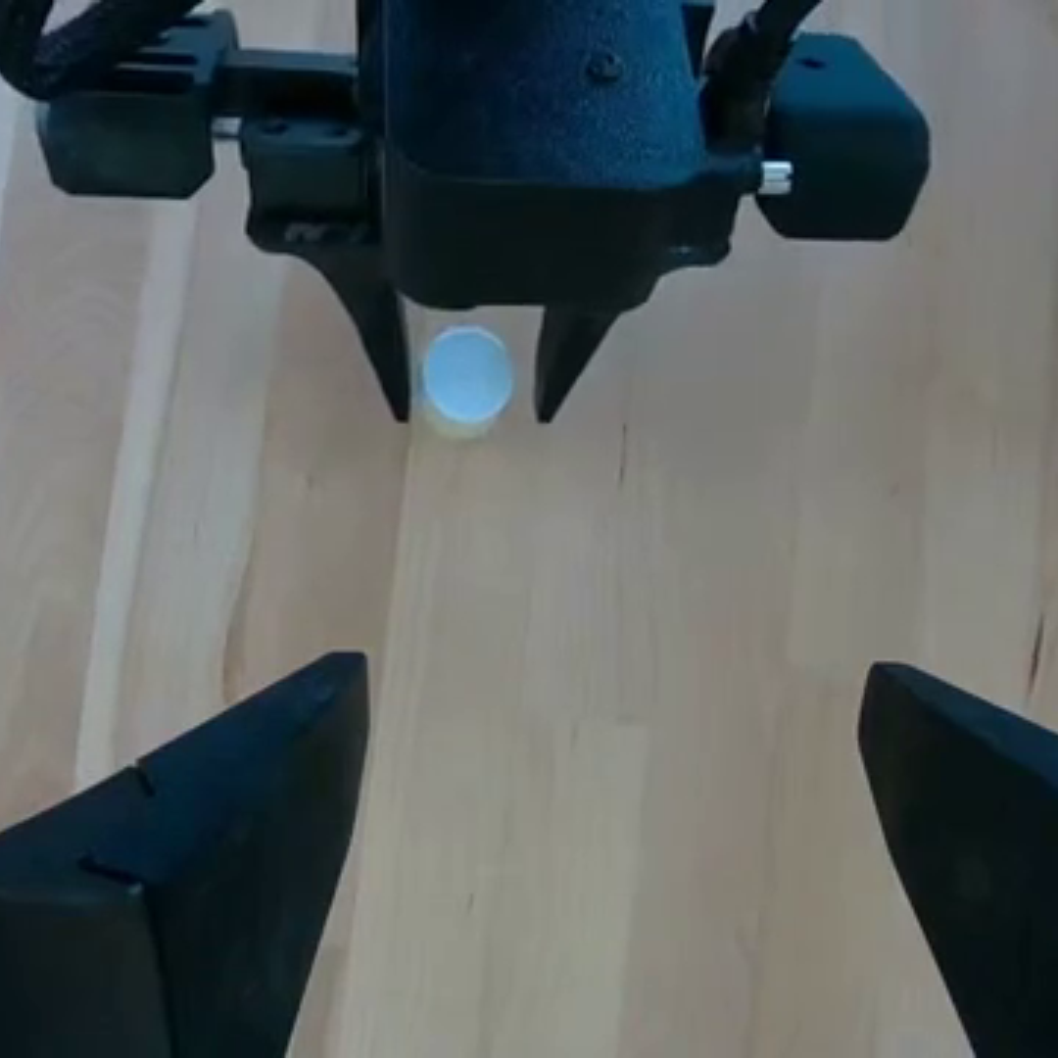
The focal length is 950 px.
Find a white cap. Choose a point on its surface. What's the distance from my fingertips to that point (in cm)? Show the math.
Where the fingertips would meet: pixel (619, 704), depth ≈ 11.0 cm
White cap: pixel (468, 380), depth ≈ 27.1 cm
Forward = object depth - fingertip depth = 27.1 - 11.0 = 16.1 cm
Right of the fingertips ≈ -2.8 cm
Down from the fingertips ≈ -6.4 cm
Straight-line distance = √(forward² + right² + down²) = √(16.1² + (-2.8)² + (-6.4)²) = 17.6 cm
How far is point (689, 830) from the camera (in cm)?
33.4
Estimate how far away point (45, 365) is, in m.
0.313
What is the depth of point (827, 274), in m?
0.352
